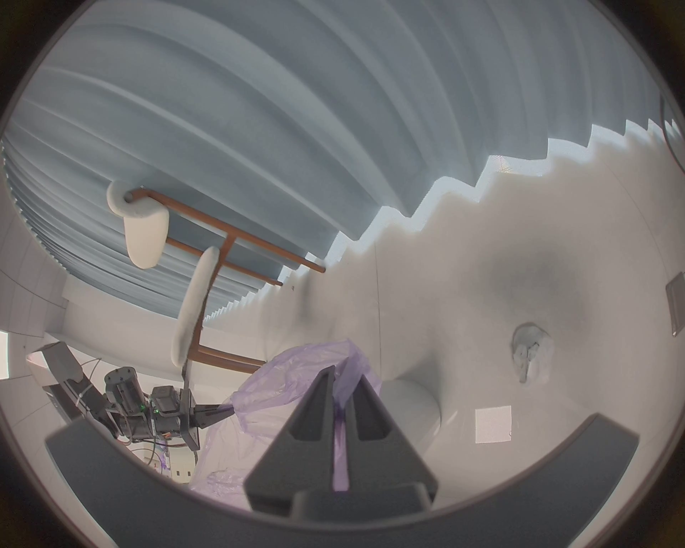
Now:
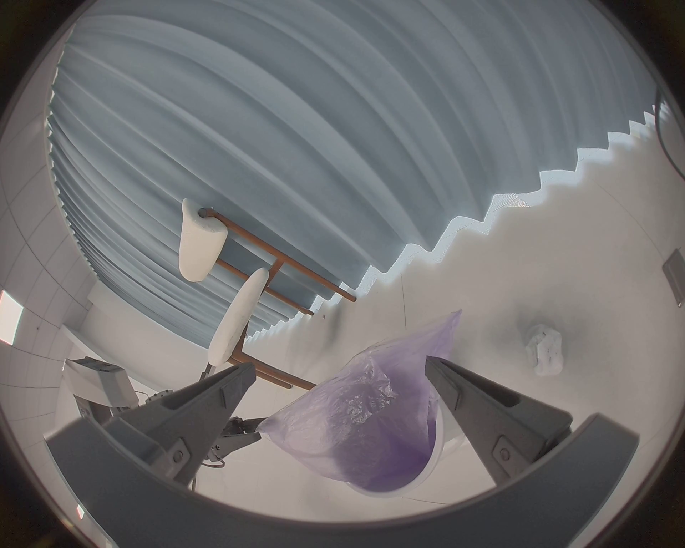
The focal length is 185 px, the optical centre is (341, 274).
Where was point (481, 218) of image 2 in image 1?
[472, 183]
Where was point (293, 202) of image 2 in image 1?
[239, 163]
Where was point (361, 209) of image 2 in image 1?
[324, 167]
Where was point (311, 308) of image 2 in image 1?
[280, 279]
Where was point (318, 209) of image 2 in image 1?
[266, 171]
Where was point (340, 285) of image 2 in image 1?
[306, 255]
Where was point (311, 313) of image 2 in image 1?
[280, 283]
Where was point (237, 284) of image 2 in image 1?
[194, 261]
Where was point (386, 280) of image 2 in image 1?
[358, 249]
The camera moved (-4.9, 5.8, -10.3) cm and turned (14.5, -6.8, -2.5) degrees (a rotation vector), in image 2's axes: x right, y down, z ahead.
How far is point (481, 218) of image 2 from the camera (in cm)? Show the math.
In image 1: (472, 183)
Lens distortion: too large to triangulate
Depth ≈ 51.8 cm
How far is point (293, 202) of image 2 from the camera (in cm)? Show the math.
In image 1: (239, 163)
Lens distortion: too large to triangulate
Depth ≈ 66.2 cm
